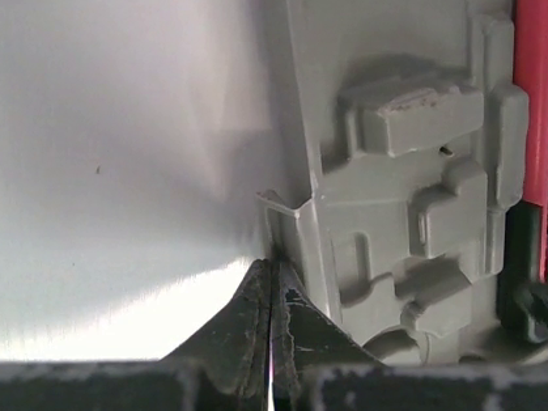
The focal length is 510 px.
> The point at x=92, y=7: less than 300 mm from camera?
yes
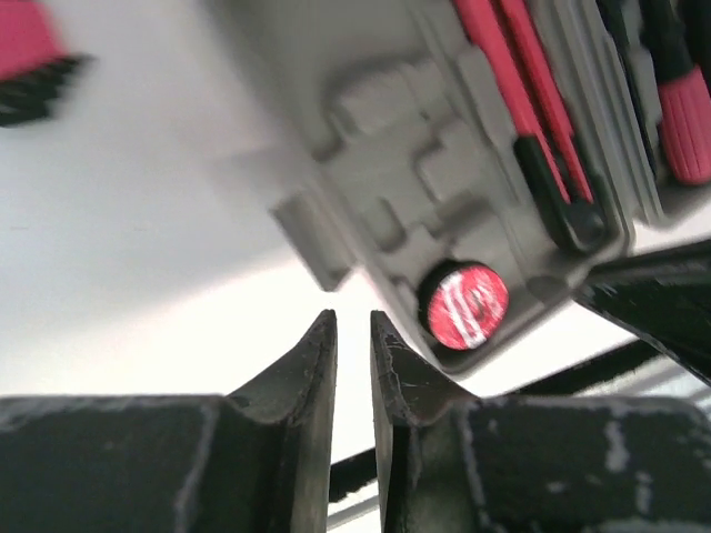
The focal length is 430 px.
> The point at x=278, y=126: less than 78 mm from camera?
no
